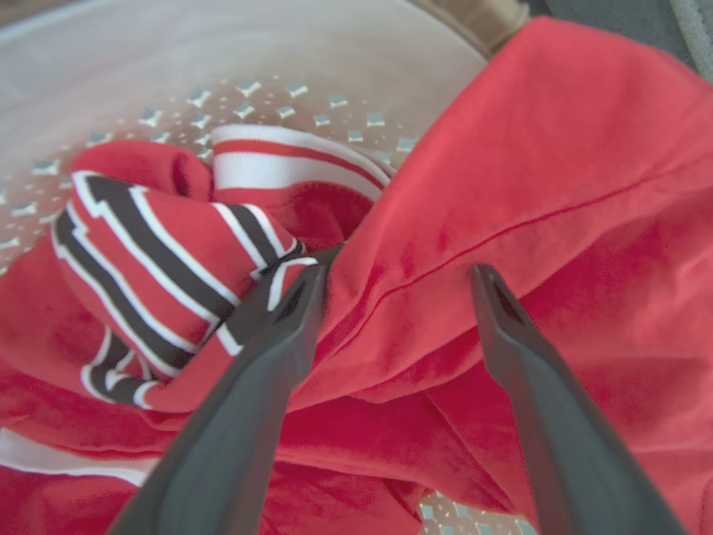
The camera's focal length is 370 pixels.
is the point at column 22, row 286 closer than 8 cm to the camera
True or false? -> false
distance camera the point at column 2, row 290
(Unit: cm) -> 11.7 cm
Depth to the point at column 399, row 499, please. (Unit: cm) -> 17.0 cm
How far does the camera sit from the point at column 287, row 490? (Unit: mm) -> 168 mm
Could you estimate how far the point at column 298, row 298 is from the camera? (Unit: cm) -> 9.7 cm
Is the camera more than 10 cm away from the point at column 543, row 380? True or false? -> false
